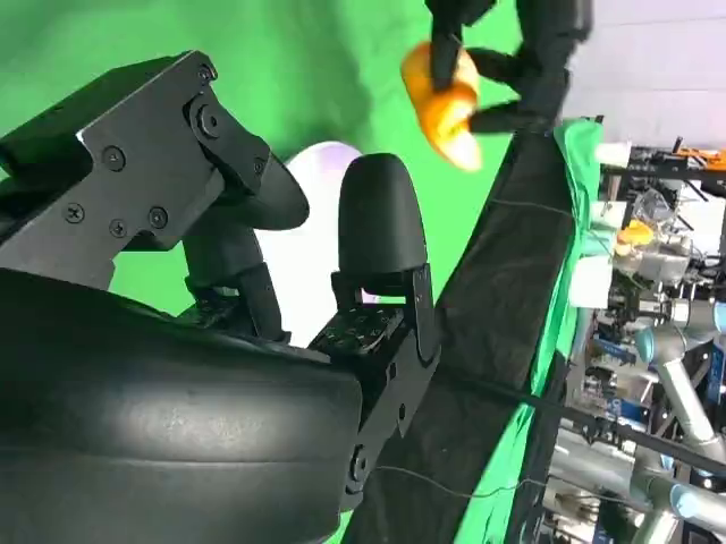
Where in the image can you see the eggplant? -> No eggplant in view, so I can't say.
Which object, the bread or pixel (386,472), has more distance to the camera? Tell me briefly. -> That would be pixel (386,472).
